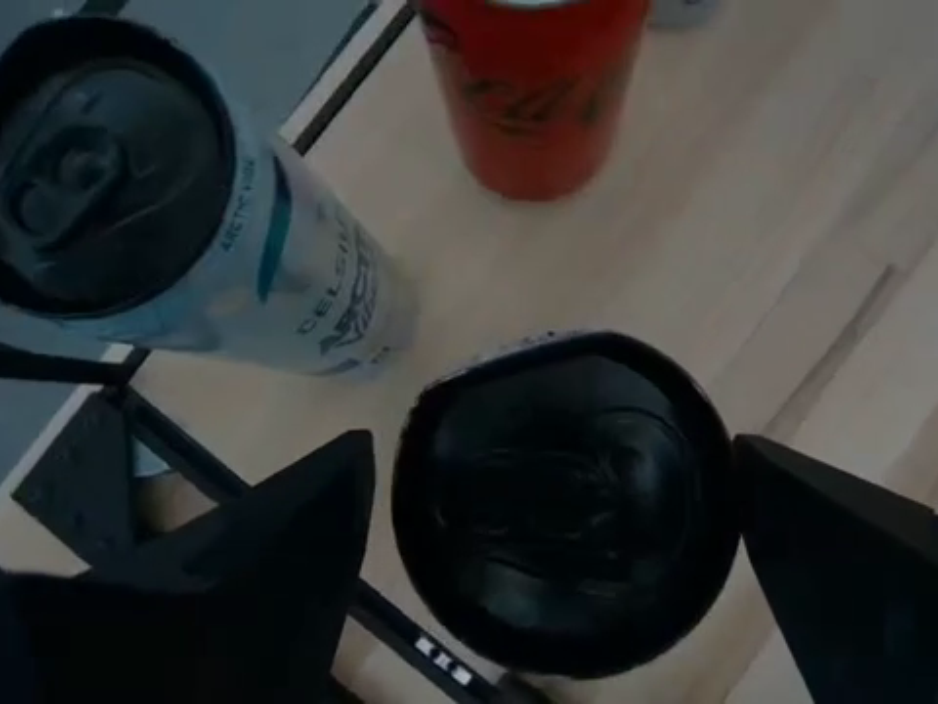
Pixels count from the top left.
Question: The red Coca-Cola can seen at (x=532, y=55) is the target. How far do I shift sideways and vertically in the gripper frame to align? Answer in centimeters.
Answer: In the gripper's frame, pointing the fingers straight at the red Coca-Cola can seen at (x=532, y=55) calls for a shift of 1 centimeter to the left and 7 centimeters up.

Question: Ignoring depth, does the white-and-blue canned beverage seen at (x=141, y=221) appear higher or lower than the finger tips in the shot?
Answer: The white-and-blue canned beverage seen at (x=141, y=221) is higher in the shot.

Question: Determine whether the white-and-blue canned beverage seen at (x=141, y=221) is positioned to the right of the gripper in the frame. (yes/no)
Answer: No

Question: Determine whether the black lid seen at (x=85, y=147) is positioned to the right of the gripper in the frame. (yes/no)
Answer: No

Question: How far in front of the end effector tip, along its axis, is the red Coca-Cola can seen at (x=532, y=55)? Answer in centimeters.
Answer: The axial distance from the jaws to the red Coca-Cola can seen at (x=532, y=55) is 7 centimeters.

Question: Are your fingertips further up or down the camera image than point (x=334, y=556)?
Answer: In the camera image, the fingertips appear further up.

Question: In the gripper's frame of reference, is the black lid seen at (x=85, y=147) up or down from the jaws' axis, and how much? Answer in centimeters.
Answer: In the gripper's own frame, the vertical correction needed to align with the black lid seen at (x=85, y=147) is 5 centimeters up.

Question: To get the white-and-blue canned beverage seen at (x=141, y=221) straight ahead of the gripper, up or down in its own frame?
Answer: In the gripper's frame, the vertical direction toward the white-and-blue canned beverage seen at (x=141, y=221) is up.

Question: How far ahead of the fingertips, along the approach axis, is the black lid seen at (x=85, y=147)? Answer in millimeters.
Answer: The fingertips would come level with the black lid seen at (x=85, y=147) after a forward move of 18 millimeters.

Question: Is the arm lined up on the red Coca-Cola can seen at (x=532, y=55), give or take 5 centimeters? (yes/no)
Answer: No

